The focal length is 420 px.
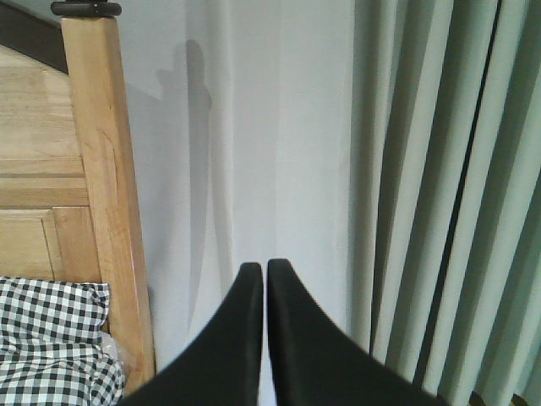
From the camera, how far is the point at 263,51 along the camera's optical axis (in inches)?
28.68

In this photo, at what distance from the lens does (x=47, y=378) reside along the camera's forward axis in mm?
608

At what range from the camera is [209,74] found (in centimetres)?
74.5

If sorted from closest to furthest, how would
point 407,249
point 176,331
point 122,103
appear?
point 122,103 → point 176,331 → point 407,249

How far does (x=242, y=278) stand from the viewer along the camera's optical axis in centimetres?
10.3

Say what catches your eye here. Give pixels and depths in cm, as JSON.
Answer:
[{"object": "bedpost", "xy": [102, 169], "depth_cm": 67.2}]

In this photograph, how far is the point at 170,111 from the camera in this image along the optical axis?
79.3 cm

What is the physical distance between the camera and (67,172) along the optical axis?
0.684 meters

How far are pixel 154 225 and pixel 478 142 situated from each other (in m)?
0.670

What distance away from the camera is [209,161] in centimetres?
80.9

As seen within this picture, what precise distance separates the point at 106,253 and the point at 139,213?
12.4cm

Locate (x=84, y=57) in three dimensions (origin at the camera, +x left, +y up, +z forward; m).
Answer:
(0.254, 0.183, 0.607)

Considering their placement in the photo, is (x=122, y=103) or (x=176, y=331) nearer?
(x=122, y=103)

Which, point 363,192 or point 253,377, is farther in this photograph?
point 363,192

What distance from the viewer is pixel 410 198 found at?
0.905m

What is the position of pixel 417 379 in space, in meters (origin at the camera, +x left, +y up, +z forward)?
(-0.409, -0.511, 1.109)

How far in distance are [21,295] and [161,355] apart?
0.303 meters

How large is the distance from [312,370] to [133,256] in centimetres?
71.0
